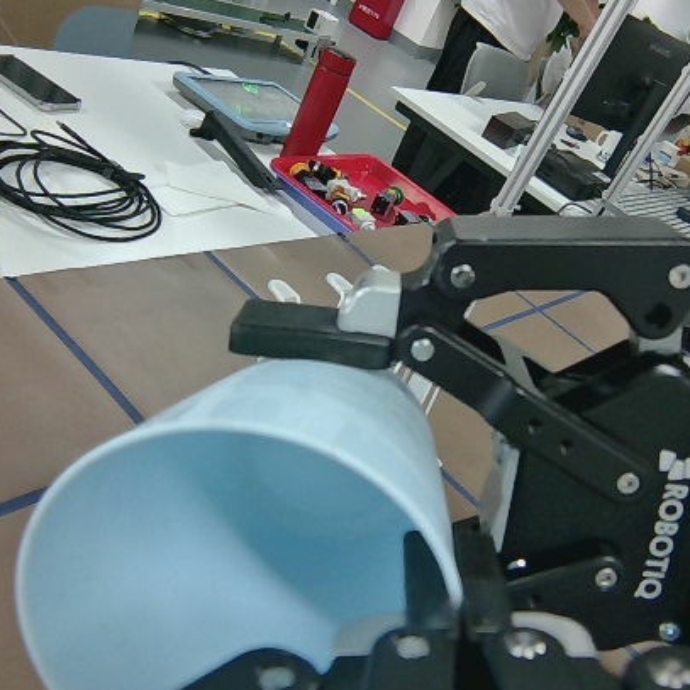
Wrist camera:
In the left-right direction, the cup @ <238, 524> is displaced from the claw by 0.054 m left.
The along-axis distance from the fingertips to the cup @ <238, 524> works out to 0.041 m.
